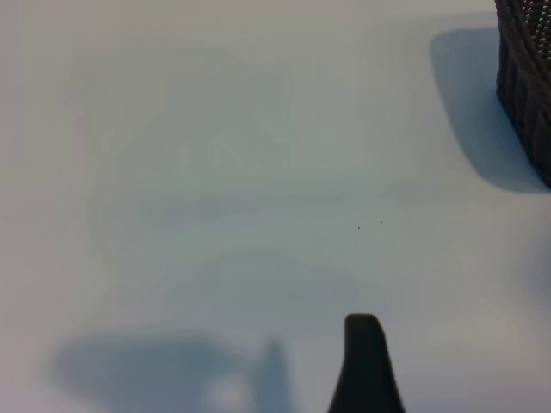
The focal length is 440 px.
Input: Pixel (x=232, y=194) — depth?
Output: about 33.6 centimeters
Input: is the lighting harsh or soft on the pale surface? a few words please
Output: soft, with blurry shadows
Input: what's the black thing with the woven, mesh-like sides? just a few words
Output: part of a basket
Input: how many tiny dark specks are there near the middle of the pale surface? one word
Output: two
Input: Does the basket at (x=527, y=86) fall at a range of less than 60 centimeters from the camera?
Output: yes
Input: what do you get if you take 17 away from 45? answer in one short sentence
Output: 45 minus 17 is 28.
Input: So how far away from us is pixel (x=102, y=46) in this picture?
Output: about 41.2 centimeters
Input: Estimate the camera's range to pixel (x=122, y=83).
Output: about 39.0 centimeters
